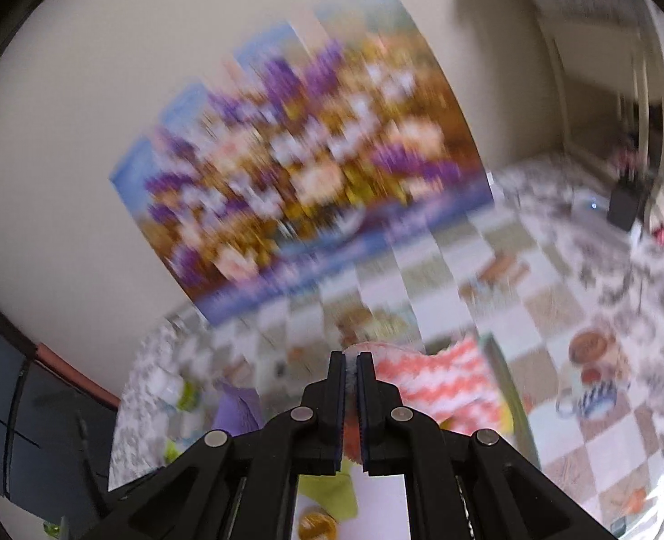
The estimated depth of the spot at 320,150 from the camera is 37 cm.
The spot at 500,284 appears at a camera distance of 30 cm.
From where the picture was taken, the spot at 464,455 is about 6 cm away.
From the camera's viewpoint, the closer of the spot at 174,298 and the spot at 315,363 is the spot at 315,363.
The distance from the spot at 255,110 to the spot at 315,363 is 38 cm.
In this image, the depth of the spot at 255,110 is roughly 35 cm.
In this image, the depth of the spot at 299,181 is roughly 40 cm.
